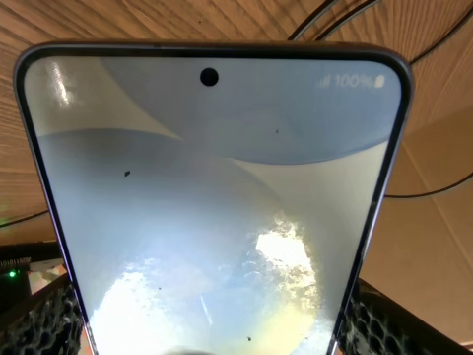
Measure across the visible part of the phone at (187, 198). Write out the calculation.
Real size ≈ 7.5 cm
Opposite edges: (46, 198), (381, 198)
Apparent size = 381 − 46 = 335 px
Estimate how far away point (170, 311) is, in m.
0.087
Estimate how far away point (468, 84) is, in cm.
49.3
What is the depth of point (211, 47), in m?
0.057
